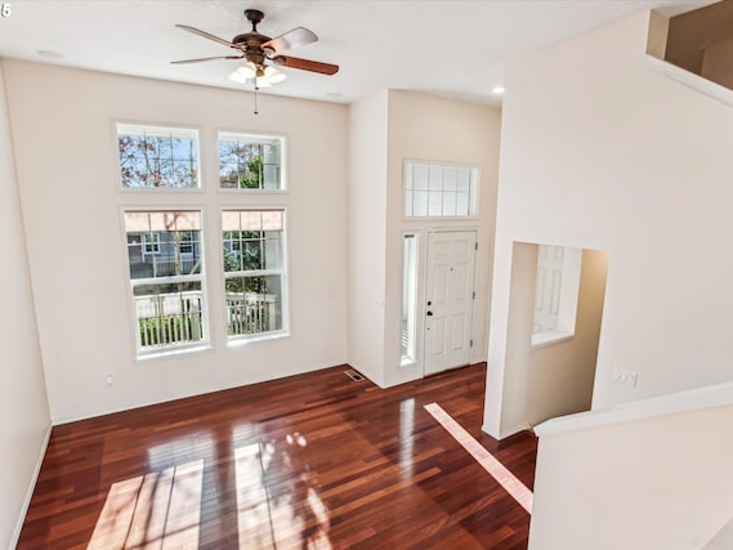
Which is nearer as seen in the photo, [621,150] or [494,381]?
[621,150]

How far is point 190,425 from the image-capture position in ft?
14.1

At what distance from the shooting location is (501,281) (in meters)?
3.94

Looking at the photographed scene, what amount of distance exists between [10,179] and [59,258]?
83cm

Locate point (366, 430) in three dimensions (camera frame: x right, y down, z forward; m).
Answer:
(0.00, 1.61, 4.22)

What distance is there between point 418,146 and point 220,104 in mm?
2322

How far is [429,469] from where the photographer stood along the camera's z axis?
11.9 ft

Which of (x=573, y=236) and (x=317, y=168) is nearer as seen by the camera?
(x=573, y=236)

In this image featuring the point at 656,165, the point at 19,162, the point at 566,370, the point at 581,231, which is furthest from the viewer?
the point at 566,370

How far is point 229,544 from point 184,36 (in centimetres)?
374

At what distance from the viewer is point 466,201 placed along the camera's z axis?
5635 millimetres

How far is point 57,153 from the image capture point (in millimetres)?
3950

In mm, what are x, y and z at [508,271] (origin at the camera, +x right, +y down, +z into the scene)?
(1336, -36, 3863)

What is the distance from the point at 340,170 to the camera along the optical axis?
5460 mm

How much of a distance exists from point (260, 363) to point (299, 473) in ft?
6.58

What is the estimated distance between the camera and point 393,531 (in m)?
2.94

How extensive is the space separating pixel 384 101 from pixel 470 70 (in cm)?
110

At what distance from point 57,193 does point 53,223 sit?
0.29 meters

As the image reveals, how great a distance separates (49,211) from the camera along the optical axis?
400 cm

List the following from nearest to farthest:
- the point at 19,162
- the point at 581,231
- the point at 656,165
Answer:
the point at 656,165
the point at 581,231
the point at 19,162

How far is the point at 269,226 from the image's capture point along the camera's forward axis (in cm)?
518

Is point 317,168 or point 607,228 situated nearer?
point 607,228

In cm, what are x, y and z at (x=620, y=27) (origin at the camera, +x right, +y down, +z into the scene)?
(175, -170, 283)
